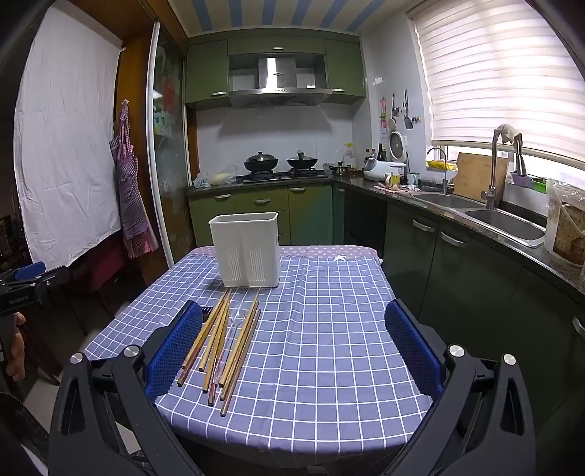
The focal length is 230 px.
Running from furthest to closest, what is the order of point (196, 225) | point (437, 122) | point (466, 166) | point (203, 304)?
point (196, 225) > point (437, 122) > point (466, 166) > point (203, 304)

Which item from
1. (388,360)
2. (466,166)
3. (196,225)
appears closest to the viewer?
(388,360)

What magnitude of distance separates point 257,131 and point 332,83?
940 mm

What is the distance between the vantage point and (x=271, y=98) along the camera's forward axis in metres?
1.835

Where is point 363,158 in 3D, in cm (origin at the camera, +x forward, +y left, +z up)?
(219.3, -77.3, 88.2)

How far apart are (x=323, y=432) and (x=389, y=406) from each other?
0.089 m

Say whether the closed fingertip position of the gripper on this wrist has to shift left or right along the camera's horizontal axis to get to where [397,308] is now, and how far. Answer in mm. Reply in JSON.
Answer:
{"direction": "right", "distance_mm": 49}

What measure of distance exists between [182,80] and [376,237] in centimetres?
215.5

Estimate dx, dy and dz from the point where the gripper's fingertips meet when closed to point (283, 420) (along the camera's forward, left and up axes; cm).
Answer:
(8.0, 0.9, -17.9)

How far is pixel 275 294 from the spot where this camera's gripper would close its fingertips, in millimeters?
357

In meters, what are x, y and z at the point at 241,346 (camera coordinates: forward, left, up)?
(0.332, 0.079, -0.169)

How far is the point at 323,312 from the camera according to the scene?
0.410m

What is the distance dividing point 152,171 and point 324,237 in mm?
1581

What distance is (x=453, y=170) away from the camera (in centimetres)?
110.4

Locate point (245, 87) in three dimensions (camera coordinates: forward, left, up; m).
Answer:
(1.989, 0.486, 1.665)

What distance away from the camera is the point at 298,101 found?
6.604ft

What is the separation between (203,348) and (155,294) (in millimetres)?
254

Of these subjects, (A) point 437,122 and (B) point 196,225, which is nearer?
(A) point 437,122

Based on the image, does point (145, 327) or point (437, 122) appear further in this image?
point (437, 122)

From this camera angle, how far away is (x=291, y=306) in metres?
0.428

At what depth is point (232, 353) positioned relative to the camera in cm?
31.4

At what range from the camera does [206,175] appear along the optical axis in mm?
1996

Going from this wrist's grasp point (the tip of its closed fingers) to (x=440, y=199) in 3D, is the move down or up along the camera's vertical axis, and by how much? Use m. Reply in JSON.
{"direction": "up", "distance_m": 0.259}

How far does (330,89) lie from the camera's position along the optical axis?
5.587 feet

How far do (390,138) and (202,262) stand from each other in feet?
5.750

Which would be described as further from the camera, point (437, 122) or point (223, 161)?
point (223, 161)

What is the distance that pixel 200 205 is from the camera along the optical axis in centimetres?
183.7
